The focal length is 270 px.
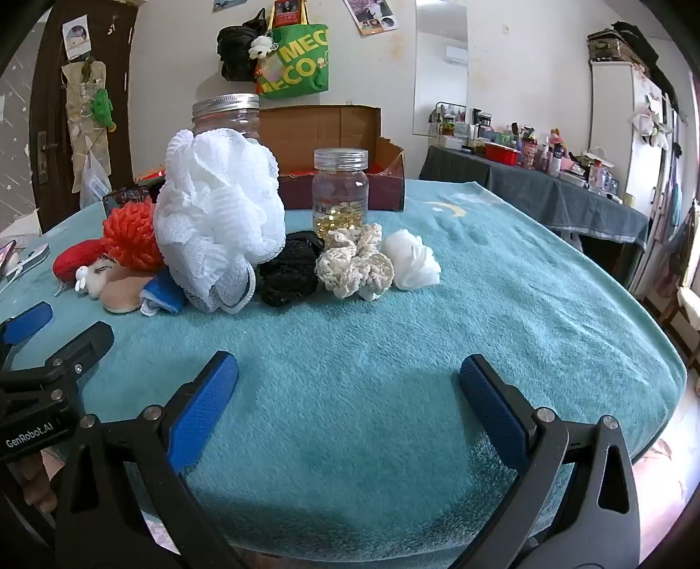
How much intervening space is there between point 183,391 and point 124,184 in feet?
6.217

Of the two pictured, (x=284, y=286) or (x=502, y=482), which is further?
(x=284, y=286)

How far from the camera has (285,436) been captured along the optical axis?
83mm

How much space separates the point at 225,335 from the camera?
0.127 m

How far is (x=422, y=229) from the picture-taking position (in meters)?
0.258

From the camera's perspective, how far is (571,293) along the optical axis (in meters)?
0.162

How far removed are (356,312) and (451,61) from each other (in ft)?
5.098

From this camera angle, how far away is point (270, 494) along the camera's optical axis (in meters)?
0.063

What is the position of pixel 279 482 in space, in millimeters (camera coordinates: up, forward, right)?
(-66, 67, -22)

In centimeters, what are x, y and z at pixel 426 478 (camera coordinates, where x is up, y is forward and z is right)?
(-6.6, 6.9, 2.6)

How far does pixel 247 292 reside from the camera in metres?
0.133

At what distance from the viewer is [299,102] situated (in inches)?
45.52

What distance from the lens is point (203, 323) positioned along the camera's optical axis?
0.439ft

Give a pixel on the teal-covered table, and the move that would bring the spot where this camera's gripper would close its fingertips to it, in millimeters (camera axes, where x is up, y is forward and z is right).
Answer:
(481, 307), offset (20, 21, 81)

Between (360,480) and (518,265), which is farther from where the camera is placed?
(518,265)

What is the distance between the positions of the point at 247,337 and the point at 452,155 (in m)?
1.114

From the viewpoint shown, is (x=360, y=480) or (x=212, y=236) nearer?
(x=360, y=480)

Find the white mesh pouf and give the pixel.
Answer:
(219, 215)

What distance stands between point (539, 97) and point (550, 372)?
182.4 centimetres
